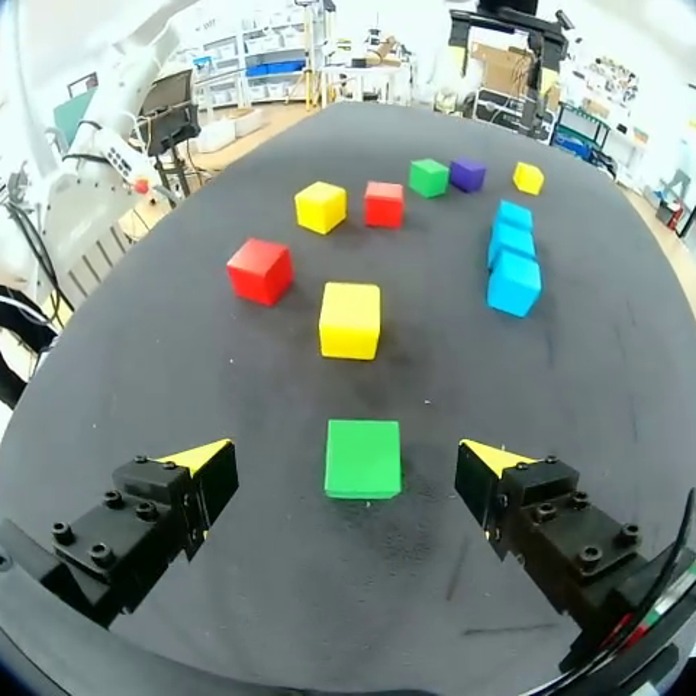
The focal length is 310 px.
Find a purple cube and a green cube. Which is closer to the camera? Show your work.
Purple cube: pixel (469, 173), depth ~ 28.1 cm
Green cube: pixel (363, 448), depth ~ 11.6 cm
Depths: 11.6 < 28.1
Closer: green cube
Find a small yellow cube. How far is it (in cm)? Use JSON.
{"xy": [529, 180], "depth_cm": 30.8}
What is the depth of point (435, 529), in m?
0.122
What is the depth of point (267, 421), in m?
0.152
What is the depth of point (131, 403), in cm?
15.1
